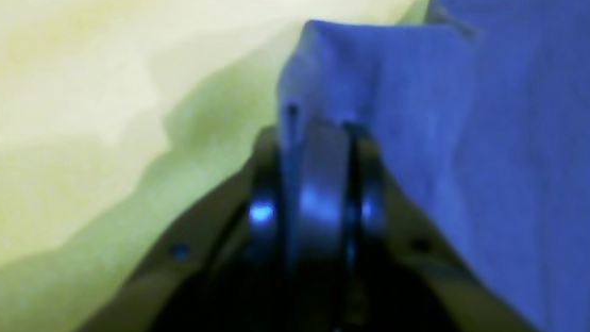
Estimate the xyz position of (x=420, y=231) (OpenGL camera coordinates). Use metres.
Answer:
(0.020, -0.011, -0.093)

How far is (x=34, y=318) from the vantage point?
0.370ft

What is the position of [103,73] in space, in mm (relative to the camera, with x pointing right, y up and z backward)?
(-38, 18, -116)

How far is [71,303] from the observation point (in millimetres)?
116

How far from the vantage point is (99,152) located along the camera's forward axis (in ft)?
0.387

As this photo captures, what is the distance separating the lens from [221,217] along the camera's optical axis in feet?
0.322

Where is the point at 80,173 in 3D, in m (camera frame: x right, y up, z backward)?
(-0.043, -0.002, -0.116)

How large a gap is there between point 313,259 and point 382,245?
0.012 meters

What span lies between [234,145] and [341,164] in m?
0.042

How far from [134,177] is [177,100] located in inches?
0.74

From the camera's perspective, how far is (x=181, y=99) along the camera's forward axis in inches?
4.97

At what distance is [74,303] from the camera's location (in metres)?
0.116

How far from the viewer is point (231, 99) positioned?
133 mm

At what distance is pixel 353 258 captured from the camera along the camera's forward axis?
99 millimetres

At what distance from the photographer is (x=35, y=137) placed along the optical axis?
110 millimetres

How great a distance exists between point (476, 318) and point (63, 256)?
0.269ft
